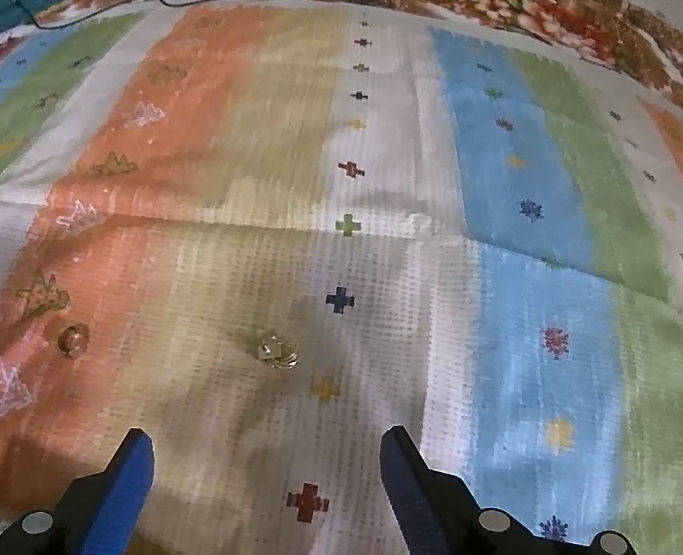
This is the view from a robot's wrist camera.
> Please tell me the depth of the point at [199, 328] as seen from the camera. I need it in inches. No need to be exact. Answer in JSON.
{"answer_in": 9}
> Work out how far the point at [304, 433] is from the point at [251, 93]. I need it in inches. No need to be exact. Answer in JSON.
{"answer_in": 12}
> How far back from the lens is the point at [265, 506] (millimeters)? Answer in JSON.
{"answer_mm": 182}
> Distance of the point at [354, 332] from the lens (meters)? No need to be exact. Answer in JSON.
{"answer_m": 0.24}
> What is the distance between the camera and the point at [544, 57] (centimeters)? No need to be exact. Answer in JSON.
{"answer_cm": 51}
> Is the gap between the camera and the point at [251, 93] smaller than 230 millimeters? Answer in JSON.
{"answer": false}
